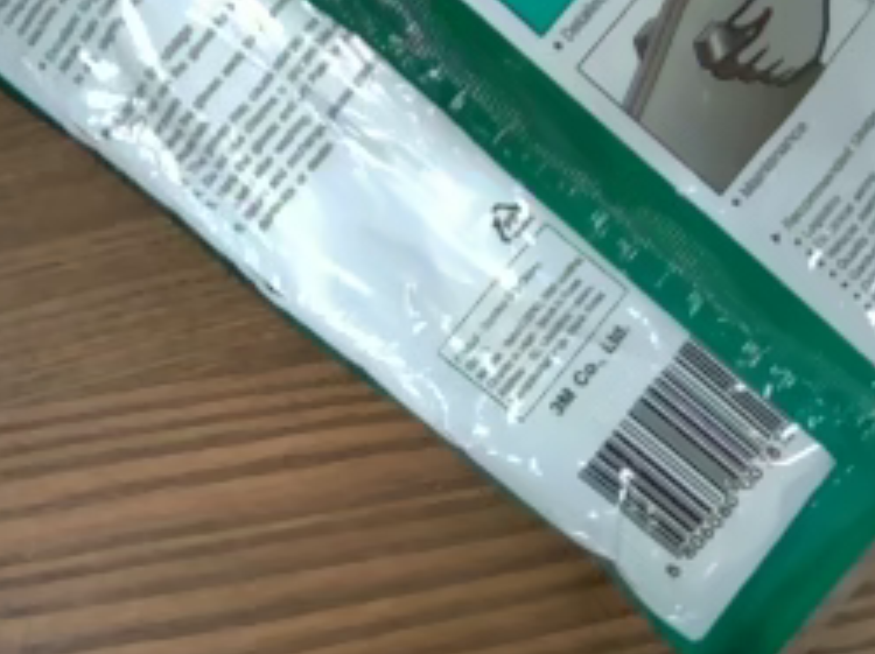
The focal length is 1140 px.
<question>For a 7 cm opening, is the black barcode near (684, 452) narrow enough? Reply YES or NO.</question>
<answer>YES</answer>
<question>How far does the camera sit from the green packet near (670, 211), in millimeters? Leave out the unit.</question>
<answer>225</answer>
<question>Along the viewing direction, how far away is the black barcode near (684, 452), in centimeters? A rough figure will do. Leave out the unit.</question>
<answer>23</answer>
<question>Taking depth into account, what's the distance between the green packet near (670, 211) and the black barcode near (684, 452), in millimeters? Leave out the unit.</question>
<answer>49</answer>
